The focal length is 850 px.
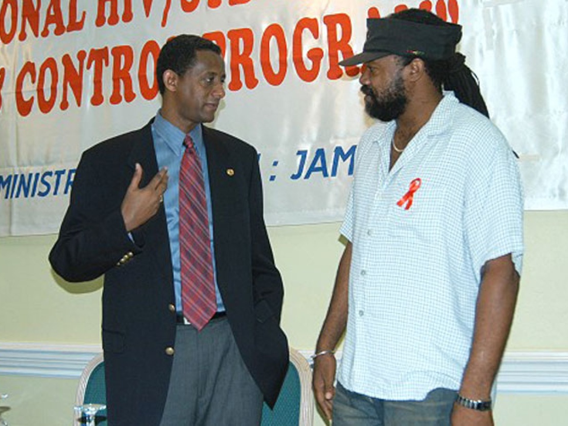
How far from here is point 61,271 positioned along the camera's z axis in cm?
216

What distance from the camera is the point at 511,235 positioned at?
1.67 m

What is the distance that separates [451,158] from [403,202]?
13 centimetres

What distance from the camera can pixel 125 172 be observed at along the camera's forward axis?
7.29ft

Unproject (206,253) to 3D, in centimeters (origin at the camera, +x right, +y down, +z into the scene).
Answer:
(-19, 10, 215)

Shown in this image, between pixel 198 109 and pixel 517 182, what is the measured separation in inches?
35.9

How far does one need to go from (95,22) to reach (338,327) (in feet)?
5.93

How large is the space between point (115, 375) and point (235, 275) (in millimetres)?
384

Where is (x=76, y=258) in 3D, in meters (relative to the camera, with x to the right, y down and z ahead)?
(-0.51, 0.11, 2.08)

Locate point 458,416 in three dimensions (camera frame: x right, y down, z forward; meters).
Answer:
(0.33, 0.39, 1.64)

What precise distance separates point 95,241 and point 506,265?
3.15ft

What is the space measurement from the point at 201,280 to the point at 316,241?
88 centimetres

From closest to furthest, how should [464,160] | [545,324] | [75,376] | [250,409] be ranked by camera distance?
1. [464,160]
2. [250,409]
3. [545,324]
4. [75,376]

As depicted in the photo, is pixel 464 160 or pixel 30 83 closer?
pixel 464 160

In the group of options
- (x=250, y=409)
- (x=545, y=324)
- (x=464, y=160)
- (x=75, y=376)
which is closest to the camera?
(x=464, y=160)

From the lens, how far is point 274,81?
2931 millimetres

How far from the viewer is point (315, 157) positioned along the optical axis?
2.86 metres

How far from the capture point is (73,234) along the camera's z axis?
2149mm

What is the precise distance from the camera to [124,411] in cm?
207

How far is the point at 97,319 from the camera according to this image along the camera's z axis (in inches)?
130

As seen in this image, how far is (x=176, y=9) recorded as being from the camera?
123 inches

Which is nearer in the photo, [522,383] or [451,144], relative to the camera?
[451,144]

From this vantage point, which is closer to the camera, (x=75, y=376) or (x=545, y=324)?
(x=545, y=324)
